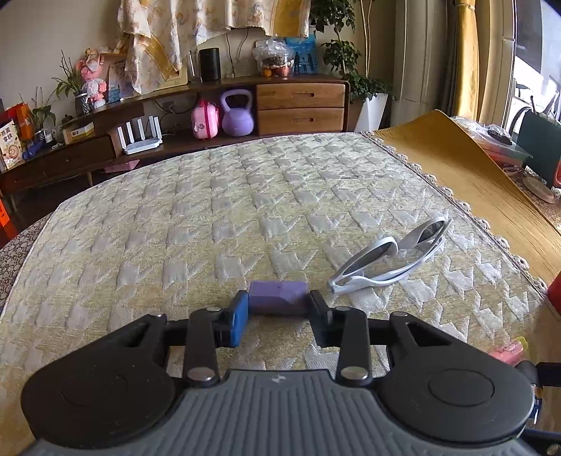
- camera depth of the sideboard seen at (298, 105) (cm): 131.4
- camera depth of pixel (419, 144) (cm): 40.6
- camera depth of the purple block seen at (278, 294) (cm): 14.9
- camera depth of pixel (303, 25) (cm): 113.7
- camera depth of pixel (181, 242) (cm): 22.3
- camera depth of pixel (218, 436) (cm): 4.0
